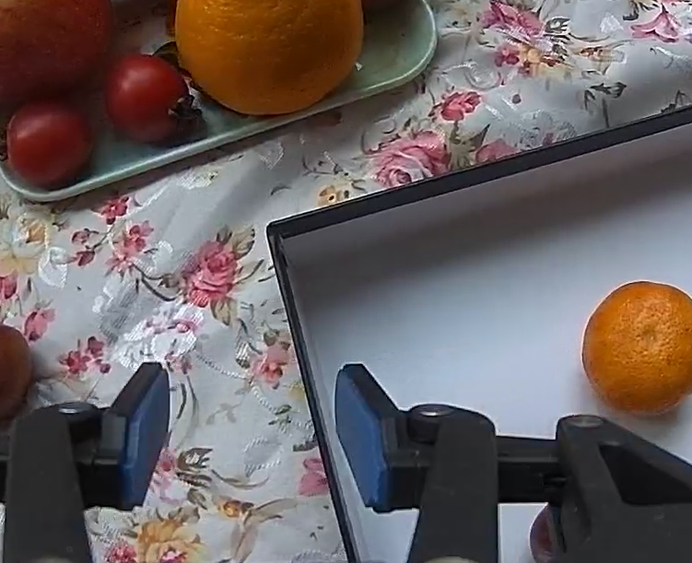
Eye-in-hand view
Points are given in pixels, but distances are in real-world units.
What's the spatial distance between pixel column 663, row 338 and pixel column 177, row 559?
0.170 m

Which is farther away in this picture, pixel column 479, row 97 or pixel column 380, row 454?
Pixel column 479, row 97

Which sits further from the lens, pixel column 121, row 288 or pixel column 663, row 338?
Pixel column 121, row 288

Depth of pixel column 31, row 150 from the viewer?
0.232 m

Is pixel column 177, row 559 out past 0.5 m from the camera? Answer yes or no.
No

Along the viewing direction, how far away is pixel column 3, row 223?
0.250 m

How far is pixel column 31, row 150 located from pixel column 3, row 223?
0.038 m

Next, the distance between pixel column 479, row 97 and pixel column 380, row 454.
0.183 m

